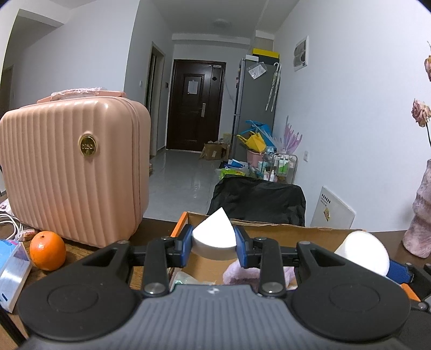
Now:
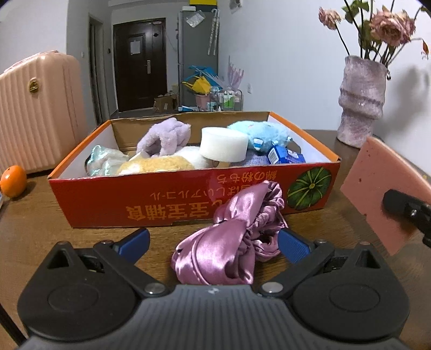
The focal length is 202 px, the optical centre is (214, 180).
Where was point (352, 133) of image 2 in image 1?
[419, 243]
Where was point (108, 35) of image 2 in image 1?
[168, 68]
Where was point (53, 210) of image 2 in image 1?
hidden
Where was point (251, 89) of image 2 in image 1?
[308, 157]
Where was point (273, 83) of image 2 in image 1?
[333, 156]
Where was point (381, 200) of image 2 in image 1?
out of view
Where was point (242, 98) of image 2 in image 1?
[296, 164]
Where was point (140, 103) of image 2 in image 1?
[189, 145]
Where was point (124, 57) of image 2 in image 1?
[180, 95]
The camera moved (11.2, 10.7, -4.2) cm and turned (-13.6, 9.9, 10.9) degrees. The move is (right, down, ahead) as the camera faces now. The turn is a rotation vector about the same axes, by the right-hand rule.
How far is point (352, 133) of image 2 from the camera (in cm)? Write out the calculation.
In image 1: (419, 243)
Lens distortion: too large to triangulate
Depth ≈ 42.9 cm
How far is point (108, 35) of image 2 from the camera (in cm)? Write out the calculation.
In image 1: (168, 68)
Lens distortion: too large to triangulate
Depth ≈ 292.6 cm
